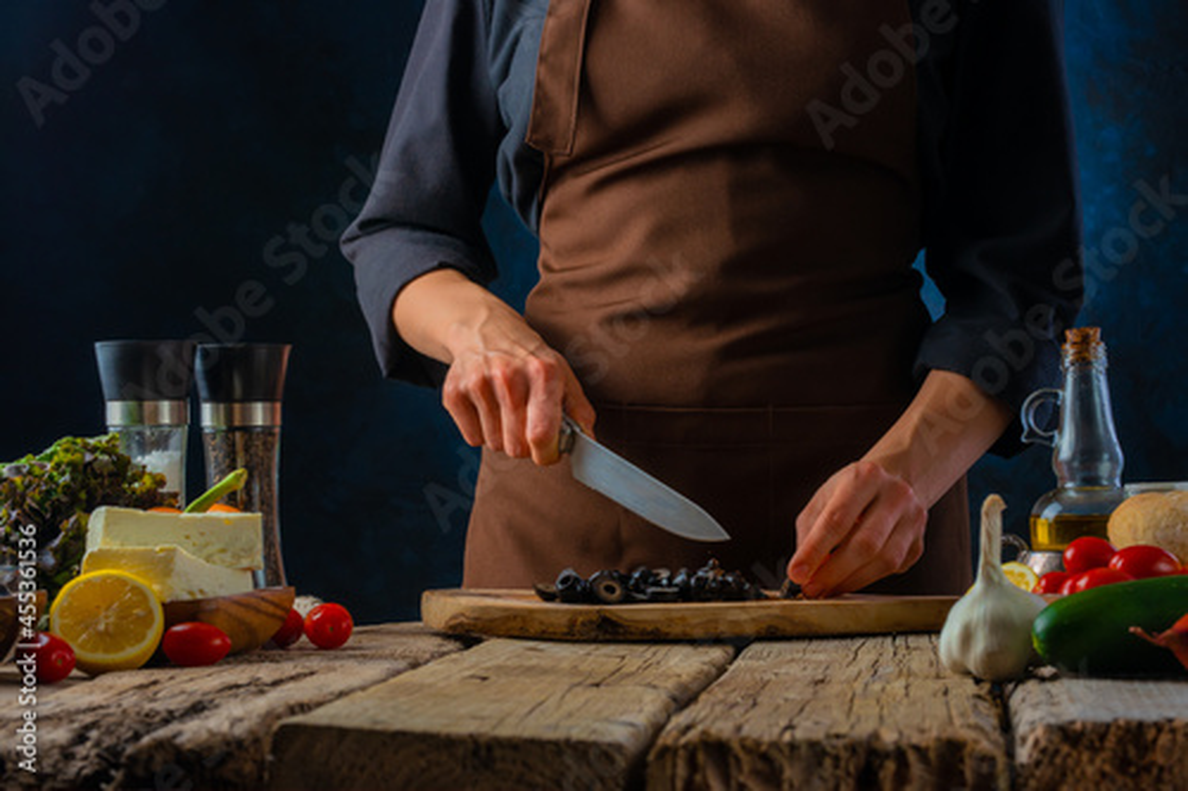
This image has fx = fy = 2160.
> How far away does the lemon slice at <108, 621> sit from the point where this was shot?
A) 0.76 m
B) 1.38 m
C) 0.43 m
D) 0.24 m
B)
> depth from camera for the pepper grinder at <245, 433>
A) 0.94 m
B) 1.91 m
B)
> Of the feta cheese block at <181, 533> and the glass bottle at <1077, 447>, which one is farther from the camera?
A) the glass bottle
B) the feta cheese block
A)
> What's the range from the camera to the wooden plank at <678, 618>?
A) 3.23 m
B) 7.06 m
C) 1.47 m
C)
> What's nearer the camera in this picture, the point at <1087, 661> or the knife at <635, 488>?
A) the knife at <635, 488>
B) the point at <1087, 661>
B)
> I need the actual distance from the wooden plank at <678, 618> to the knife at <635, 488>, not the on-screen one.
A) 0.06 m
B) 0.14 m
B)
